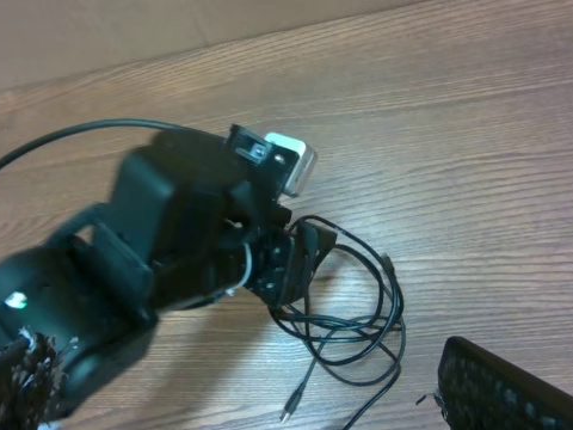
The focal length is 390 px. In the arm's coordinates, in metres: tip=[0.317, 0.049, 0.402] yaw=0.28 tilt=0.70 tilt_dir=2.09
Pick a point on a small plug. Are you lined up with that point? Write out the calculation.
Small plug: at (293, 404)
Spot straight below the gripper: (319, 321)
Gap right in the image ≈ -0.035 m
Gap up in the image ≈ -0.098 m
Image right, in the arm's axes = (cos(yaw), sin(yaw)) = (cos(0.28), sin(0.28)) = (0.961, 0.276)
Image up, in the arm's axes = (-sin(yaw), cos(yaw)) = (-0.276, 0.961)
Move = gap right · image right + gap up · image up = -0.035 · (0.961, 0.276) + (-0.098) · (-0.276, 0.961) = (-0.007, -0.104) m
Target = tip + move = (0.317, 0.049) + (-0.007, -0.104) = (0.310, -0.055) m
Length of the move = √((-0.007)² + (-0.104)²) = 0.104 m
Lined up (within 0.02 m)? 0.104 ≥ 0.02, so no
